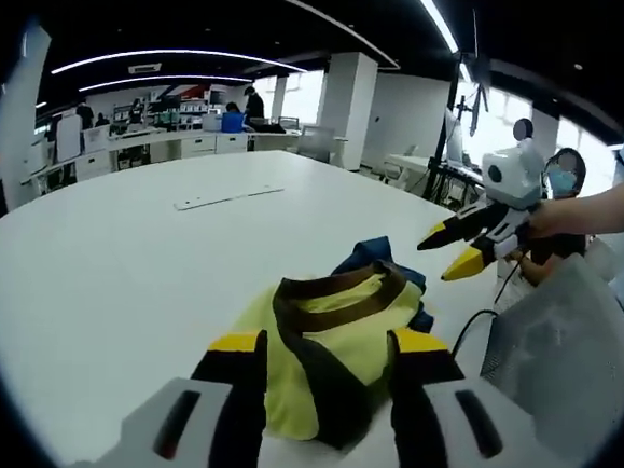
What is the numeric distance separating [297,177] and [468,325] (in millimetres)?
663

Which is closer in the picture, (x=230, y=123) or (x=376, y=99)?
(x=230, y=123)

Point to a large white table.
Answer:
(109,264)

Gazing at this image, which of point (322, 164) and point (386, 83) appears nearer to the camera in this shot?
point (322, 164)

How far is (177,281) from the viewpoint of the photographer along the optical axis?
0.252m

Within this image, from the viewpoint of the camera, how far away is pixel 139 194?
48.5 cm

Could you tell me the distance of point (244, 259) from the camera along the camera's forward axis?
32.0 cm

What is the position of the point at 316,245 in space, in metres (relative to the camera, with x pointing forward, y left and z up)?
(0.380, -0.007, -0.019)

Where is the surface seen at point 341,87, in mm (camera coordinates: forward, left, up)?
(3814, -539, 2897)

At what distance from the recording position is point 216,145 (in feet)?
7.001

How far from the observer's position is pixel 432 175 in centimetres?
93.9

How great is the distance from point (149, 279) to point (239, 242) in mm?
160

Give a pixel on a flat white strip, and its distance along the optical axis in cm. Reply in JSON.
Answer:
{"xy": [229, 197], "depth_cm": 51.7}

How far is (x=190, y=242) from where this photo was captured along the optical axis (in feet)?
1.105

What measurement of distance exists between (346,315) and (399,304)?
54mm

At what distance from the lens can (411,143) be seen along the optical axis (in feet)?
14.032

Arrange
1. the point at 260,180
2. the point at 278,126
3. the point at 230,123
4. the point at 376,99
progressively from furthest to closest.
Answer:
the point at 376,99 > the point at 278,126 > the point at 230,123 > the point at 260,180

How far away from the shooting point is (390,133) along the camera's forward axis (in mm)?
4493

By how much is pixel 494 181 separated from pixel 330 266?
0.256 m
